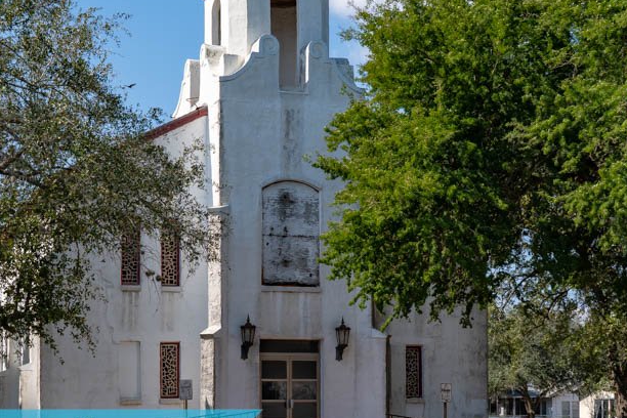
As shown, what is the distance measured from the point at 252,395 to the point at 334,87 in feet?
26.6

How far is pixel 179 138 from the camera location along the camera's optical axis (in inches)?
1102

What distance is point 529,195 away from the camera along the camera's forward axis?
21507 mm

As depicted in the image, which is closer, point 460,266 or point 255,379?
point 460,266

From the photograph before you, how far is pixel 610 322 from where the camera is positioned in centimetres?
3132

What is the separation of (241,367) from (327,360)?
2346 millimetres

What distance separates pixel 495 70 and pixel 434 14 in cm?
173

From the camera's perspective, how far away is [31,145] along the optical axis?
1749 cm

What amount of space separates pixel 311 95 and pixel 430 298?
22.6 ft

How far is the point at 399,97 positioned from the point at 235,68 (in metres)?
8.02

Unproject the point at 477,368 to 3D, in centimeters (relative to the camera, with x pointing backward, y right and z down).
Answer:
(-3084, 456, 442)

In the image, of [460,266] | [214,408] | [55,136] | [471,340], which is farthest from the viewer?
[471,340]

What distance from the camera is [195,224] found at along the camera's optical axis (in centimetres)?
2360

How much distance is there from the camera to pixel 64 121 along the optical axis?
17.7 meters

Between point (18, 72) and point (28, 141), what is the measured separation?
1.31 m

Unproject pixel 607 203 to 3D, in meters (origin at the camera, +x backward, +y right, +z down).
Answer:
(-18.08, 4.78, -0.10)

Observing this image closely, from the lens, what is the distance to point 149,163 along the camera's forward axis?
66.4ft

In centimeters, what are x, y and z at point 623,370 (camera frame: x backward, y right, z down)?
(-3751, 1039, 541)

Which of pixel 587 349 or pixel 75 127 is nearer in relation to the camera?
pixel 75 127

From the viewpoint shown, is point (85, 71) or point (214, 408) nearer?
point (85, 71)

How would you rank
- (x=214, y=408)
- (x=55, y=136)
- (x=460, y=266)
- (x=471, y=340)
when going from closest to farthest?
(x=55, y=136) → (x=460, y=266) → (x=214, y=408) → (x=471, y=340)

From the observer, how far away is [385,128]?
21727 millimetres

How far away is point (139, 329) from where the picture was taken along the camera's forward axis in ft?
89.3
